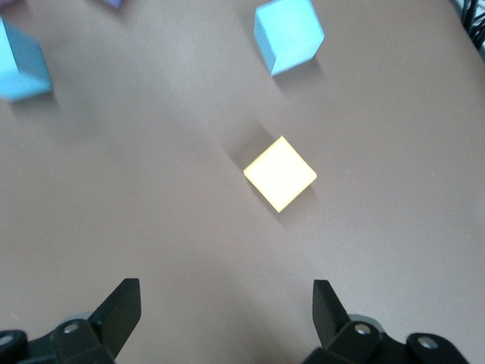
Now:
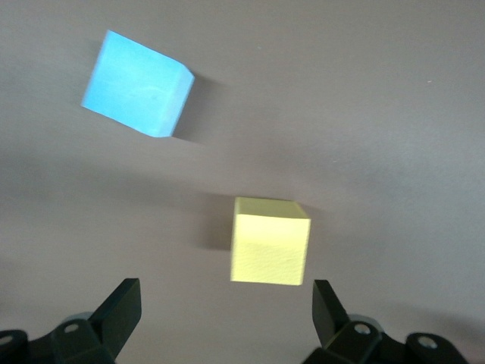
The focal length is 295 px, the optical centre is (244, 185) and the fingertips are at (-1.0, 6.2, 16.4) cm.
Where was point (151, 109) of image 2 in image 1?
[290, 45]
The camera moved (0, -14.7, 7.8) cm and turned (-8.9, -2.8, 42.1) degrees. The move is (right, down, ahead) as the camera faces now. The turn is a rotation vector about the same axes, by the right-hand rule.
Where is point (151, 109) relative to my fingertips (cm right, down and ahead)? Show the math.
Same point in image 1: (290, 45)
Lens distortion: small
With the camera's turn undone = (290, 45) rotated by (8.9, 2.8, -42.1) degrees = (175, -12)
Disparity in y = -12 - 109 = -121 px
Pixels from centre = -12 - 185 = -197 px
Depth = (focal length · move down - pixels from centre · move ahead) / disparity = (295 · (-14.7) - (-197) · 7.8) / (-121) = (-4336.5 - (-1536.6)) / (-121) = -2799.9 / (-121) = 23.1 cm
Right of the camera = (x - centre x) · depth / focal length = (151 - 244) · 23.1 / 295 = -7.3 cm
Down from the camera = (y - centre y) · depth / focal length = (109 - 185) · 23.1 / 295 = -6.0 cm
From the fingertips = (right, down, depth) - fingertips = (-7.3, -6.0, 23.1) - (-1.0, 6.2, 16.4) = (-6.3, -12.2, 6.7) cm
Between the fingers? no
